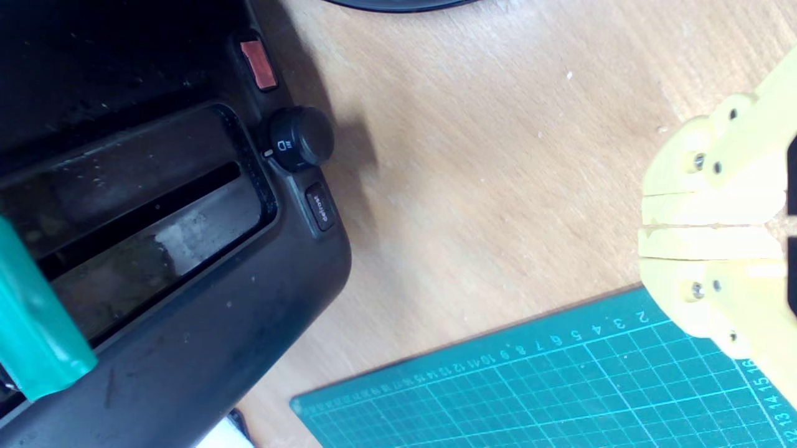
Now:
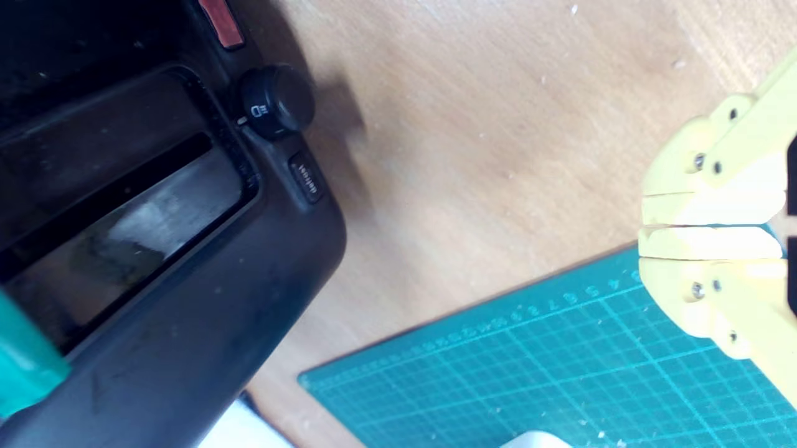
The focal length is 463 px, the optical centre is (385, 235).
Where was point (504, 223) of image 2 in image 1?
[498, 263]
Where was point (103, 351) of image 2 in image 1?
[126, 349]
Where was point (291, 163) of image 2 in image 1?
[307, 193]
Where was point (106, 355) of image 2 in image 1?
[128, 353]
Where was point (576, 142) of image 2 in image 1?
[568, 193]
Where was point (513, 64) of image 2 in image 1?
[513, 120]
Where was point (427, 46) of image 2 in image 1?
[437, 98]
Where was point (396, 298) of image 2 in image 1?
[393, 328]
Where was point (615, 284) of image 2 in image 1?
[598, 329]
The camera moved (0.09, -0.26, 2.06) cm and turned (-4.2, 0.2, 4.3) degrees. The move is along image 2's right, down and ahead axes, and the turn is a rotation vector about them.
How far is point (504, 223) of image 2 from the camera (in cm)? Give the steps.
Same point in image 1: (498, 263)
Lens distortion: small
Corrected for the turn = (498, 263) rotated by (4.2, -0.2, -4.3) degrees = (497, 221)
Shift in x = 497 − 504 = -7 px, too small to triangulate
Estimated depth ≈ 29.3 cm
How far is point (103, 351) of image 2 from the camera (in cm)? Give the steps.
Same point in image 1: (126, 349)
Lens distortion: small
Corrected for the turn = (126, 349) rotated by (4.2, -0.2, -4.3) degrees = (136, 333)
Shift in x = 136 − 103 = 33 px
Pixels from centre = 136 − 385 = -249 px
Depth = (focal length × move right − pixels from centre × move ahead) / shift = (463 × 0.09 − (-249) × 2.06) / 33 = (41.67 − (-512.94)) / 33 = 554.61 / 33 = 16.8 cm
